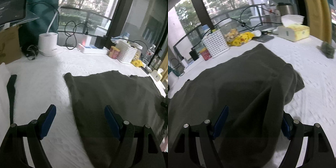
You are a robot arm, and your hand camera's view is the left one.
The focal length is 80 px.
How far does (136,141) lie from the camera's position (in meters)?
0.115

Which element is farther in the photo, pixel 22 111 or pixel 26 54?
pixel 26 54

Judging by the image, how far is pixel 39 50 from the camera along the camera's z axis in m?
0.260

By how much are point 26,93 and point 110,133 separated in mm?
202

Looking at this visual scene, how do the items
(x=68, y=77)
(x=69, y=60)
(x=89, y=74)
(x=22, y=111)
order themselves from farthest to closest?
(x=69, y=60) > (x=89, y=74) > (x=68, y=77) > (x=22, y=111)

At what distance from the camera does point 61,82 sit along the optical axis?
198 mm

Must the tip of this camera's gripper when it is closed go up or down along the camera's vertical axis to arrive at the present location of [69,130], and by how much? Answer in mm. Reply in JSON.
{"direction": "down", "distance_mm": 46}

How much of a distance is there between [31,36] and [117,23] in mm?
484

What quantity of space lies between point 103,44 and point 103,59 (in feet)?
0.314

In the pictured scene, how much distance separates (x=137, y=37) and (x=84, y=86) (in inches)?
78.77

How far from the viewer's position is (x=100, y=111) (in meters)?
0.160

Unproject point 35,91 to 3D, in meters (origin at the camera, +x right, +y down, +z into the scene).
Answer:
(-0.110, 0.016, 0.157)

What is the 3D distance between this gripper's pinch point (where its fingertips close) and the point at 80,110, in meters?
0.029

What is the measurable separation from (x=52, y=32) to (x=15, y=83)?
253mm

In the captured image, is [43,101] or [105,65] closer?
[43,101]

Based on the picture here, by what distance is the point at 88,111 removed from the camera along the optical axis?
0.508ft

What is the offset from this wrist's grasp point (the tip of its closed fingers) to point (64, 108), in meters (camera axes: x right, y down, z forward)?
(-0.033, 0.013, 0.023)

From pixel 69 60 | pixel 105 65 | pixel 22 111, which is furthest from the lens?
pixel 105 65

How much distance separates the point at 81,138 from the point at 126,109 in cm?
14.1

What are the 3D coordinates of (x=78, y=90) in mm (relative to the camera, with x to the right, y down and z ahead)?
(-12, 15, 185)

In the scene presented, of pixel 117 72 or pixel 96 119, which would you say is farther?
pixel 117 72

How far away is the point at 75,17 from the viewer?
1.206 metres

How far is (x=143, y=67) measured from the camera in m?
0.456

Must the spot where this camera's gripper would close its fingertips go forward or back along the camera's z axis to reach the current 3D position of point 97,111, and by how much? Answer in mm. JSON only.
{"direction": "forward", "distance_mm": 29}

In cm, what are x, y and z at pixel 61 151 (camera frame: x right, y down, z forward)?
(-3.7, 11.3, 9.3)

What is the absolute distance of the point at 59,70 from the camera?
226mm

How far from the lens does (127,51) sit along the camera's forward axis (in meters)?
0.353
